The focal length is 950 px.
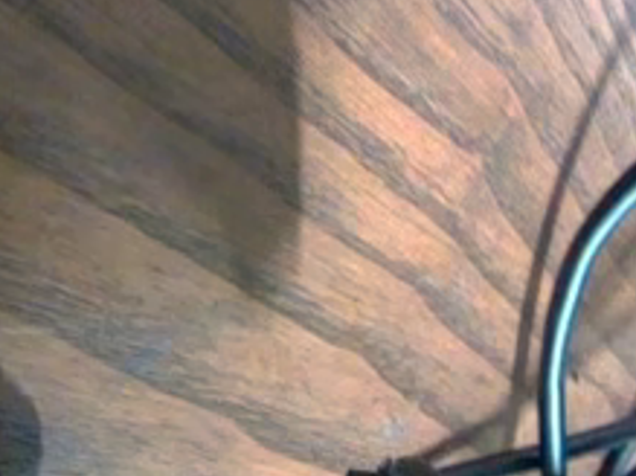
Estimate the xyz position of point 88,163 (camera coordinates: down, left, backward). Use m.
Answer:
(-0.007, 0.021, -0.086)

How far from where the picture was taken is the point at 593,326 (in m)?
0.207

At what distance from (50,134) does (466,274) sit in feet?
0.285

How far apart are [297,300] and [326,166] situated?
0.018 m

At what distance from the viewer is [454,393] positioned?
6.58 inches

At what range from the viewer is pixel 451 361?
161 millimetres

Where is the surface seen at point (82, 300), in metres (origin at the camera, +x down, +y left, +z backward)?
(0.006, 0.023, -0.092)

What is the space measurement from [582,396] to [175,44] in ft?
0.520

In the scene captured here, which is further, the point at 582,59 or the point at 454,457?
the point at 454,457

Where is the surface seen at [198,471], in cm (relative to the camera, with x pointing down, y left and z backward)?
(2.9, 1.5, -11.9)

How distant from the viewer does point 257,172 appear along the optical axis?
0.104 metres

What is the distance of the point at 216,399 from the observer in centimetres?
11.5

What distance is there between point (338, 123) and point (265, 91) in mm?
15

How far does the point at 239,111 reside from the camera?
98 mm

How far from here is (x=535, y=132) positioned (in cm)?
15.2

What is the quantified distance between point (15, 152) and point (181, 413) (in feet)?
0.145

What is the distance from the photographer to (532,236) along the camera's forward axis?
166mm

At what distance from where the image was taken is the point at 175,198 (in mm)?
96

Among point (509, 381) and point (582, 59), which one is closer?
point (582, 59)
